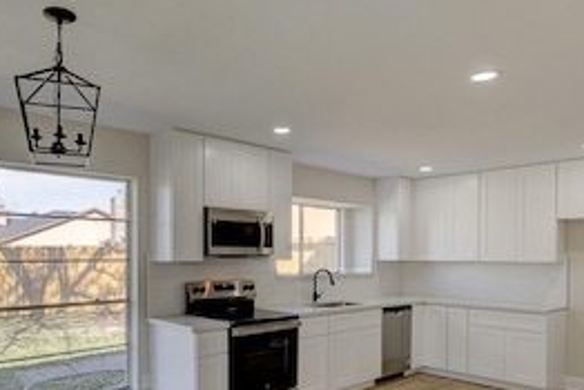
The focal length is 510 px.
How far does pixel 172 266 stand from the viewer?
4369 millimetres

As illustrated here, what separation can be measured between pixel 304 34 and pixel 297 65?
0.38 metres

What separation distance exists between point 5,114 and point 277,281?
3.01 meters

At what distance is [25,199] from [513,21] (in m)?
3.22

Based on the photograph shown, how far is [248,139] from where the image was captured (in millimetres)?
4575

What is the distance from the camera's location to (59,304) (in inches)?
144

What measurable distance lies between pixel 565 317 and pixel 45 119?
546cm

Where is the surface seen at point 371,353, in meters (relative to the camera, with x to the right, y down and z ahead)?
(0.81, 1.73, 5.45)

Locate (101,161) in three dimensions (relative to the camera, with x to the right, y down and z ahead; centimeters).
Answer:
(-152, -24, 396)

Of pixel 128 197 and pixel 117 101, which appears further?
pixel 128 197

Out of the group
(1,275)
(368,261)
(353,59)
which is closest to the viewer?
(353,59)

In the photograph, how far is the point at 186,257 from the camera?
13.5ft

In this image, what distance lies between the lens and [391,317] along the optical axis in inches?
229

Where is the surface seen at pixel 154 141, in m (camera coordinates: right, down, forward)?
(-1.17, -0.42, 4.26)

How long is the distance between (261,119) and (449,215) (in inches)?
131

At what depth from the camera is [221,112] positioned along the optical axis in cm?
373

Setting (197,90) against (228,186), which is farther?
(228,186)

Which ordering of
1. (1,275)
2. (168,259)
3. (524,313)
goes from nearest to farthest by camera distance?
(1,275) < (168,259) < (524,313)

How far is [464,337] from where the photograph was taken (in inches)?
231

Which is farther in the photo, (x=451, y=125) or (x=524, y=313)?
(x=524, y=313)

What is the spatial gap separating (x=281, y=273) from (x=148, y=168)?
1.97 meters

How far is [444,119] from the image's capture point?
3.96m

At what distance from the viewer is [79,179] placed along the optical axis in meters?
3.91
